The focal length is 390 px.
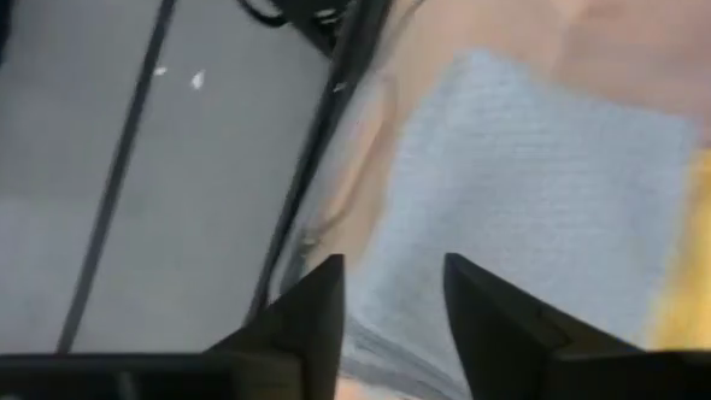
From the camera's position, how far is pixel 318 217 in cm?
26.5

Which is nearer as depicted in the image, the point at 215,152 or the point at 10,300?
the point at 215,152

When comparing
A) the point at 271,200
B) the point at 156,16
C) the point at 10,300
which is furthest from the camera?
the point at 10,300

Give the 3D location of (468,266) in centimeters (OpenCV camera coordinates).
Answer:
(2.8, 1.6, 9.5)

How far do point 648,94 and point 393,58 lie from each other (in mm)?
149

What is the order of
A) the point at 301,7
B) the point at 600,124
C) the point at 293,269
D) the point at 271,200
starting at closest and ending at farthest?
the point at 600,124, the point at 293,269, the point at 301,7, the point at 271,200

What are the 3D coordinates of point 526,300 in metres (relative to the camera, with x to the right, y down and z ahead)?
(0.033, 0.020, 0.075)

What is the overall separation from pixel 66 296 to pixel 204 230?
737 millimetres

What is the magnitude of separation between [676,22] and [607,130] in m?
0.076

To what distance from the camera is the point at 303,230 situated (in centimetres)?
25.9

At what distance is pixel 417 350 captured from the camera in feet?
0.648

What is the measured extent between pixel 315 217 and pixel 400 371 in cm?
11.1

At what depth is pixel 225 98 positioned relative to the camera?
134.5 centimetres

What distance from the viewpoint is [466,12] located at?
0.246 meters

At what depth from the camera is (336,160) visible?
26.5 cm

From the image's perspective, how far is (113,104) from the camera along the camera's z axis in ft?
4.974

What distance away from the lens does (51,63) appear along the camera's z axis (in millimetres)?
1628

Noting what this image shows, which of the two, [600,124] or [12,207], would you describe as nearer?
[600,124]

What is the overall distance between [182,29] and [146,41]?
0.172 m

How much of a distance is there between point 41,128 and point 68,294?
0.707 meters

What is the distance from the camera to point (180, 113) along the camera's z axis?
1.409m

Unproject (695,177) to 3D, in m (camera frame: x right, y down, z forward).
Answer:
(0.170, -0.011, 0.191)

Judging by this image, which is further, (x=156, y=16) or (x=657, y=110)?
(x=156, y=16)
